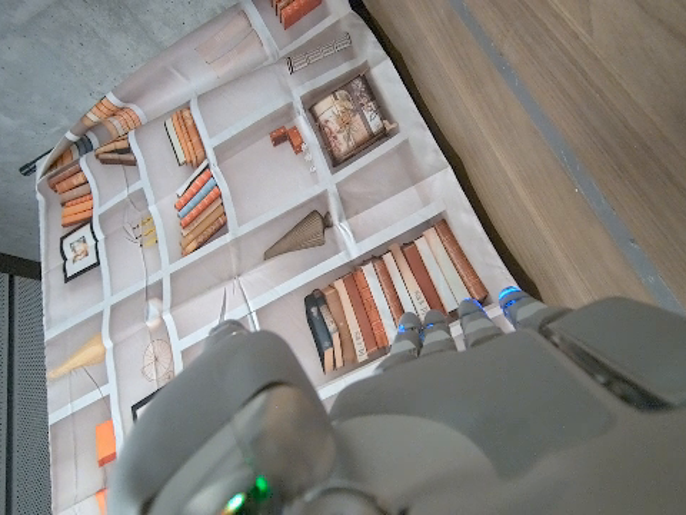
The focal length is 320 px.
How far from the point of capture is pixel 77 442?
0.567 metres

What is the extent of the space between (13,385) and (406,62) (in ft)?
5.191

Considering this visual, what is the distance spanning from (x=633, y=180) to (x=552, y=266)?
0.164 meters

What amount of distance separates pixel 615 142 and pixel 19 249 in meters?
1.874

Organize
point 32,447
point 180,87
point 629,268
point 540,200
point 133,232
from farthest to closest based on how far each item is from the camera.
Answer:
point 32,447, point 180,87, point 133,232, point 540,200, point 629,268

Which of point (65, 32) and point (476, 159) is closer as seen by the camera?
point (476, 159)

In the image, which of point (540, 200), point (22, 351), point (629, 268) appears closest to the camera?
point (629, 268)

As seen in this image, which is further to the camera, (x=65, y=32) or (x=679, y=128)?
(x=65, y=32)

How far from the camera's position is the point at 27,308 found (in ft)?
4.217

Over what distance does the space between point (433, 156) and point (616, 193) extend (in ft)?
1.062

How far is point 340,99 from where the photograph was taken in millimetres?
610

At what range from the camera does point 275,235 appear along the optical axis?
0.585 m

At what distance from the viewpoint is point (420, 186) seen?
0.506 metres

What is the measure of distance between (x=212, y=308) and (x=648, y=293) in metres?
0.567

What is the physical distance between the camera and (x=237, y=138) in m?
0.663

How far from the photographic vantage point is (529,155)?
30.5cm

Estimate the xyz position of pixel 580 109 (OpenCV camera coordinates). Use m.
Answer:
(0.163, -0.093, 0.218)

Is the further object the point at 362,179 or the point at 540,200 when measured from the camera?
the point at 362,179

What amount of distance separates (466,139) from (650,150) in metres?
0.281

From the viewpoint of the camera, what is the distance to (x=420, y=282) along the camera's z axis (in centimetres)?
46.8

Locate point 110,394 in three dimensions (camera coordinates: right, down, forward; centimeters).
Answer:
(-42.3, 23.0, 57.6)

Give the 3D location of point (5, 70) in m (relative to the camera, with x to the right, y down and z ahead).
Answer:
(-0.848, -0.428, 0.835)

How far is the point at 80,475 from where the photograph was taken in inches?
21.51
